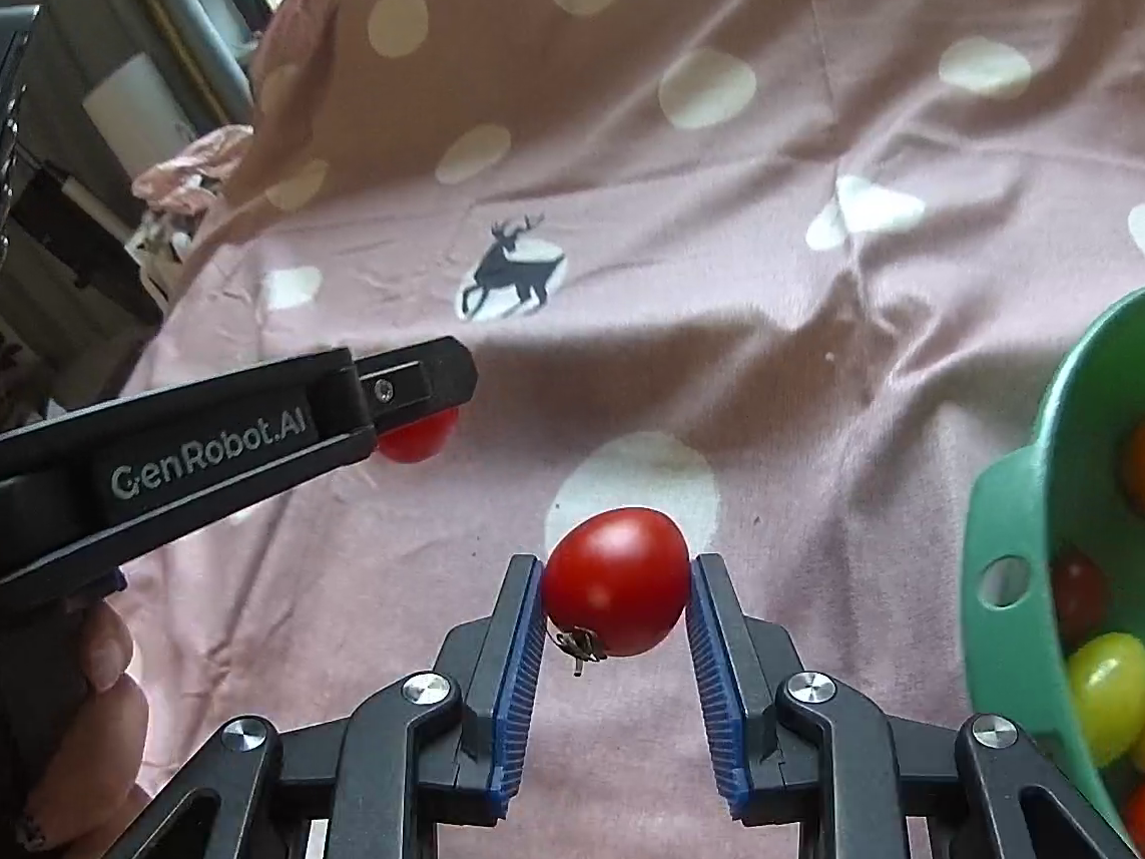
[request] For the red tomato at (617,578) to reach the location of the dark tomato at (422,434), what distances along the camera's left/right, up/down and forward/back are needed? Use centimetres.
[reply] 5.0 left, 2.5 up, 4.2 forward
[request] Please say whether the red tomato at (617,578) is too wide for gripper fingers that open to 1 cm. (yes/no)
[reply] yes
